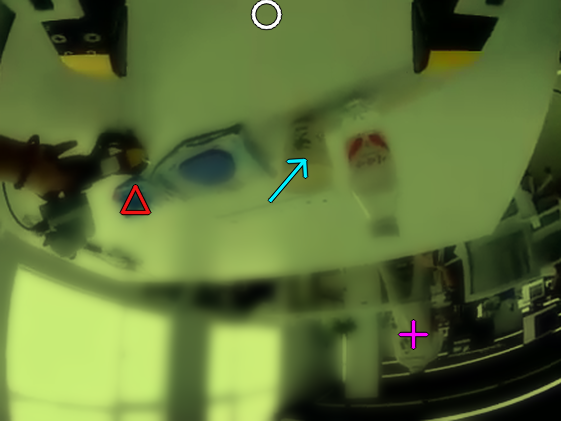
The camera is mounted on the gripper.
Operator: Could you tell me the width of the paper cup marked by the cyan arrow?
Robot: The paper cup marked by the cyan arrow: about 5.6 centimetres.
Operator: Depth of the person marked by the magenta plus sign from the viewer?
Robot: 197.0 centimetres from the camera.
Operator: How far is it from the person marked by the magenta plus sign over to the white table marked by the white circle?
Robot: I'd say 262.1 centimetres.
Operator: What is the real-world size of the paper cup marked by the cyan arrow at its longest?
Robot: Approximately 9.8 centimetres.
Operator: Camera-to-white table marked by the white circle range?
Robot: It's 22.7 centimetres away.
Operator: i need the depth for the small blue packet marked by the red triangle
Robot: Approximately 52.8 centimetres.
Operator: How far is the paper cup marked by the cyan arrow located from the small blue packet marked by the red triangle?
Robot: Straight line: 40.4 centimetres.
